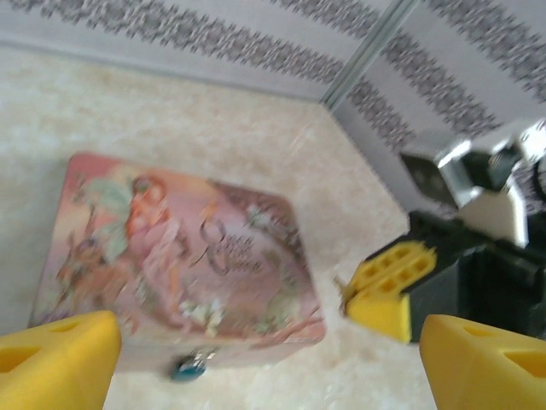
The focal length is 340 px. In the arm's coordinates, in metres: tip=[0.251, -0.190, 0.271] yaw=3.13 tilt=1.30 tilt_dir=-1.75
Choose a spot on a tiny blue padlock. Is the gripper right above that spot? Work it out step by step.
Tiny blue padlock: at (189, 368)
Going straight down, the gripper lands: below the picture
Error right in the picture ≈ 0.043 m
Error up in the picture ≈ 0.063 m
Picture right, in the arm's axes = (cos(yaw), sin(yaw)) = (cos(3.13), sin(3.13)) = (-1.000, 0.012)
Picture up, in the arm's axes = (-sin(yaw), cos(yaw)) = (-0.012, -1.000)
Move = error right × picture right + error up × picture up = 0.043 × (-1.000, 0.012) + 0.063 × (-0.012, -1.000) = (-0.044, -0.062) m
Target = tip + move = (0.251, -0.190) + (-0.044, -0.062) = (0.207, -0.252) m
Distance to move = √((-0.044)² + (-0.062)²) = 0.076 m
Lined up (within 0.02 m)? 0.076 ≥ 0.02, so no
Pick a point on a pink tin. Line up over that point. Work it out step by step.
Pink tin: at (183, 248)
Going straight down, the gripper lands: below the picture
Error right in the picture ≈ 0.007 m
Error up in the picture ≈ 0.148 m
Picture right, in the arm's axes = (cos(yaw), sin(yaw)) = (cos(3.13), sin(3.13)) = (-1.000, 0.012)
Picture up, in the arm's axes = (-sin(yaw), cos(yaw)) = (-0.012, -1.000)
Move = error right × picture right + error up × picture up = 0.007 × (-1.000, 0.012) + 0.148 × (-0.012, -1.000) = (-0.009, -0.148) m
Target = tip + move = (0.251, -0.190) + (-0.009, -0.148) = (0.242, -0.338) m
Distance to move = √((-0.009)² + (-0.148)²) = 0.148 m
Lined up before the move (within 0.02 m)? 0.148 ≥ 0.02, so no
